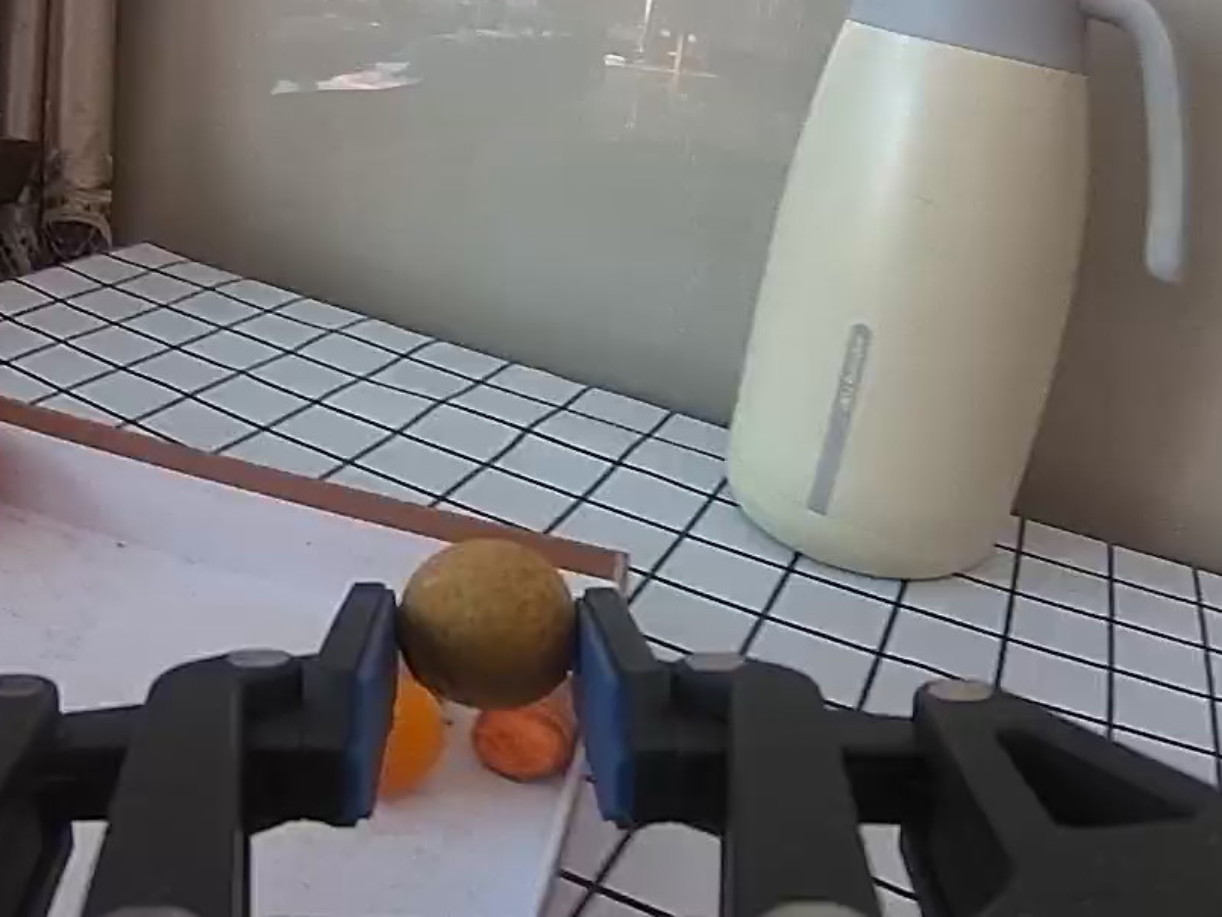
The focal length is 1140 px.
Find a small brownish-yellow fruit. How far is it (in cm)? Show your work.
Pixel: (485, 626)
Opposite edges: (487, 535), (487, 711)
Apparent span = 711 - 535 = 176 px
True span ~ 2.2 cm
Depth = focal length * true span / apparent span = 1140 * 2.2 / 176 = 14.2 cm
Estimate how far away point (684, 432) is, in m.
0.569
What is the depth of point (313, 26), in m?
0.689
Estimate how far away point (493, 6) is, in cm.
62.9
